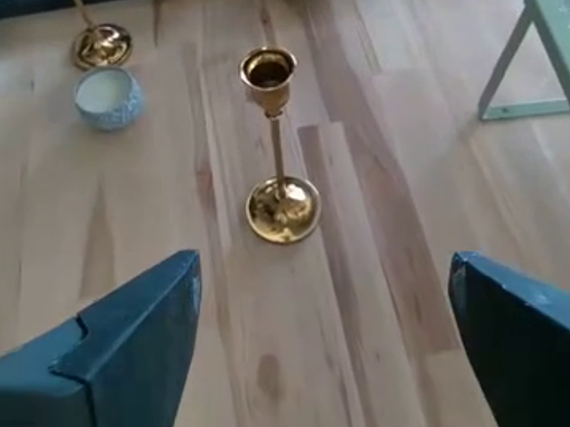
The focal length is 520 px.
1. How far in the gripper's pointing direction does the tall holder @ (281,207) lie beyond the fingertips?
323 millimetres
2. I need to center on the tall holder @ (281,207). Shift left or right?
left
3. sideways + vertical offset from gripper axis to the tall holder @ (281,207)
15 millimetres to the left; 125 millimetres down
